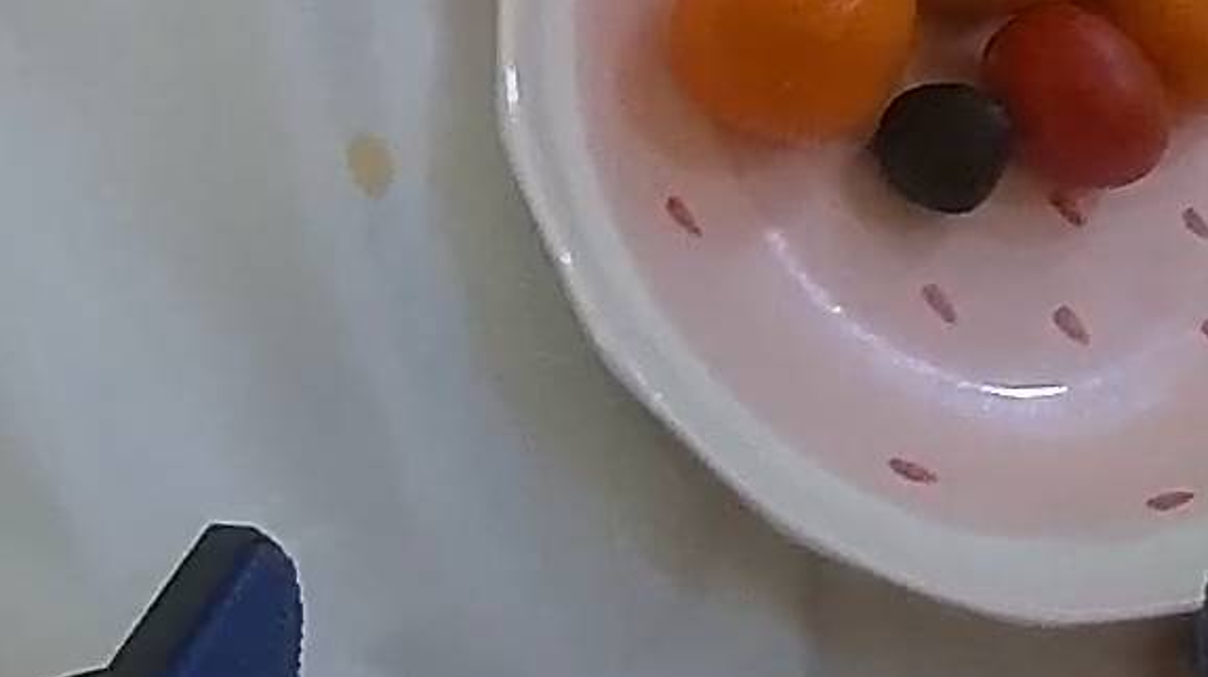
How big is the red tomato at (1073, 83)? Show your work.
Physical span ≈ 3.7 cm
Opposite edges: (1041, 10), (1120, 188)
Span in the image = √((1120 − 1041)² + (188 − 10)²) = 195 px
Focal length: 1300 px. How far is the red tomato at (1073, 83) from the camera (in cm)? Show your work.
Depth = focal length × physical span ÷ span in the image = 1300 × 3.7 ÷ 195 = 24.7 cm
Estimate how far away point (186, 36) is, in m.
0.189
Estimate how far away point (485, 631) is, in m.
0.185
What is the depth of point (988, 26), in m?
0.247
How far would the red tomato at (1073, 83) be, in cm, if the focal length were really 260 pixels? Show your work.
Depth = focal length × physical span ÷ span in the image = 260 × 3.7 ÷ 195 = 4.9 cm
